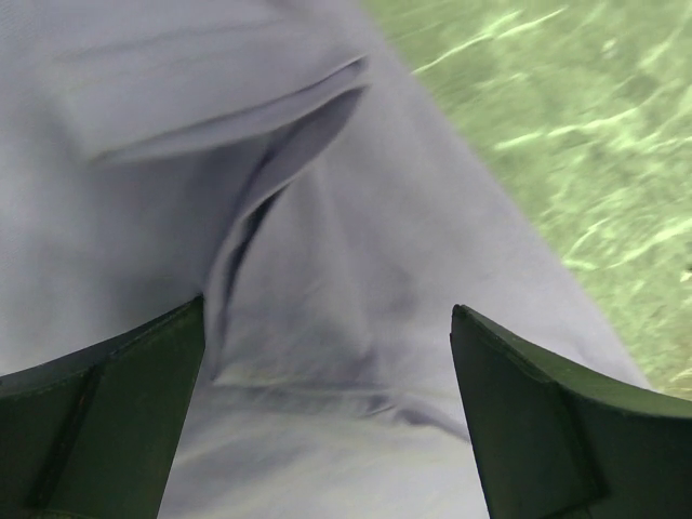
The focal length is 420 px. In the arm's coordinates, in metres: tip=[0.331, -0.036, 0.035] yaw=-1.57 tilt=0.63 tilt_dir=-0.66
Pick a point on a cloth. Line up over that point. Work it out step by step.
Cloth: at (245, 154)
Where the gripper would land: (307, 287)
Error right in the image ≈ -0.020 m
Error up in the image ≈ 0.053 m
Image right, in the arm's axes = (cos(yaw), sin(yaw)) = (cos(-1.57), sin(-1.57)) = (0.001, -1.000)
Image up, in the arm's axes = (-sin(yaw), cos(yaw)) = (1.000, 0.001)
Move = error right × image right + error up × image up = -0.020 × (0.001, -1.000) + 0.053 × (1.000, 0.001) = (0.053, 0.020) m
Target = tip + move = (0.331, -0.036) + (0.053, 0.020) = (0.384, -0.016) m
Length of the move = √(0.053² + 0.020²) = 0.057 m
Lined up already (within 0.02 m)? 0.057 ≥ 0.02, so no
